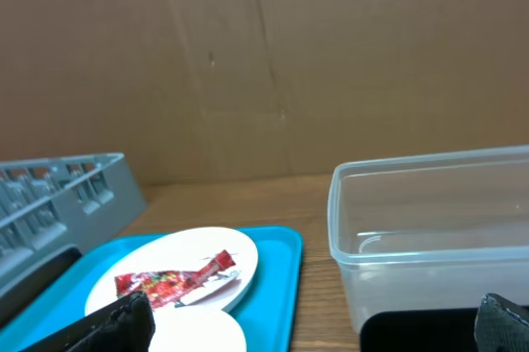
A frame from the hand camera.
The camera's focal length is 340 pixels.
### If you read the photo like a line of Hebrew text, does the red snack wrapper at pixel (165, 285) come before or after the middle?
after

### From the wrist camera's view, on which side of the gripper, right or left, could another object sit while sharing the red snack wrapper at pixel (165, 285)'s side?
left

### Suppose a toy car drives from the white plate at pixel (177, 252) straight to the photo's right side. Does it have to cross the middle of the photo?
yes

